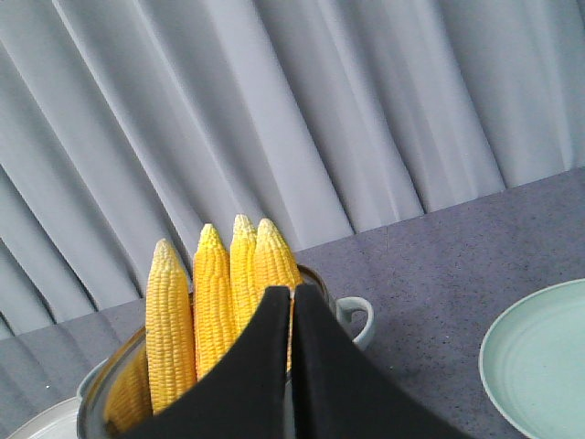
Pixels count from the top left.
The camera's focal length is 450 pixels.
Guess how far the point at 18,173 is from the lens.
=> 86.6 cm
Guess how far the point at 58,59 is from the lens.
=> 74.3 cm
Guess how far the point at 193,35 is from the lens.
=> 71.7 cm
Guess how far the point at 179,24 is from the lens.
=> 70.4 cm
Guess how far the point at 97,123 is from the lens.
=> 81.7 cm
